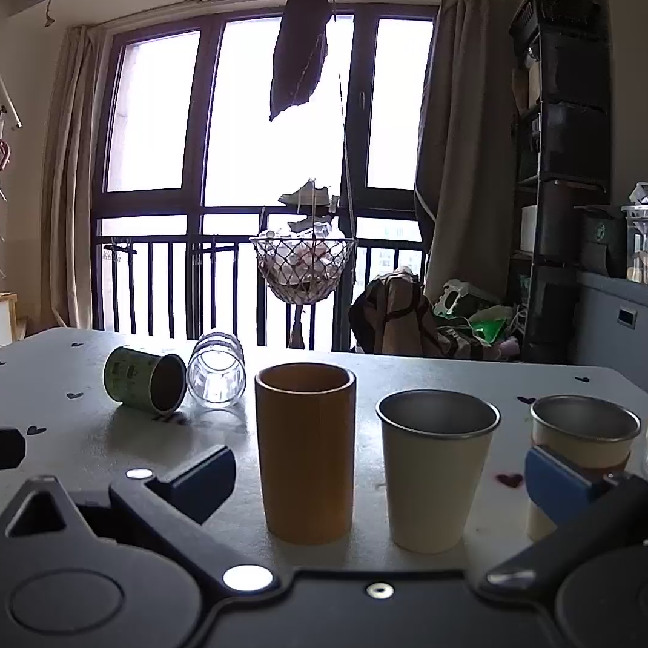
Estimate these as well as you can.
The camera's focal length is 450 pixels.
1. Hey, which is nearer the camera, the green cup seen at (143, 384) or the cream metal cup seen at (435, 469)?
The cream metal cup is closest.
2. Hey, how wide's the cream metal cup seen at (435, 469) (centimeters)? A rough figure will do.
6 centimeters
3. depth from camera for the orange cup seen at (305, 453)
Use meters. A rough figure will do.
Somewhere near 0.27 meters.
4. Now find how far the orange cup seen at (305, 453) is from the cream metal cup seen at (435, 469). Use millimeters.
Straight line: 81 millimeters.
